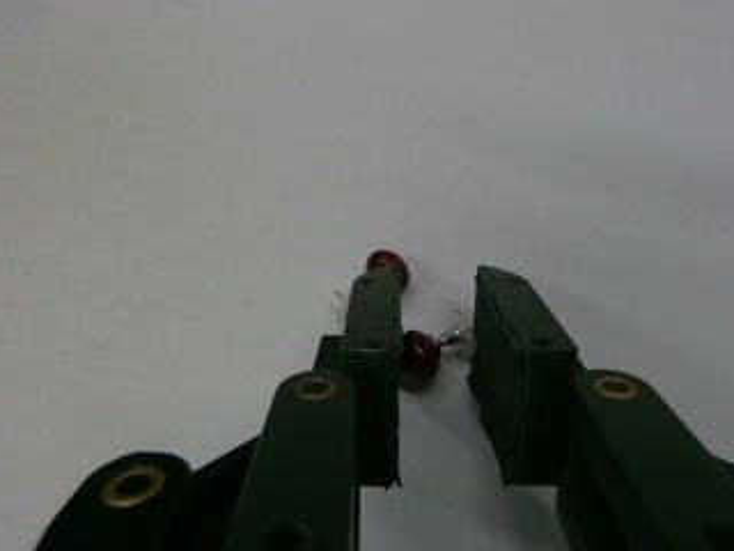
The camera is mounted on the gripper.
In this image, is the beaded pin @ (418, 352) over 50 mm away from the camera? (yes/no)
yes
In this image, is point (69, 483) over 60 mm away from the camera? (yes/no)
yes
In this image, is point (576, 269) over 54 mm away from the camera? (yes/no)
yes
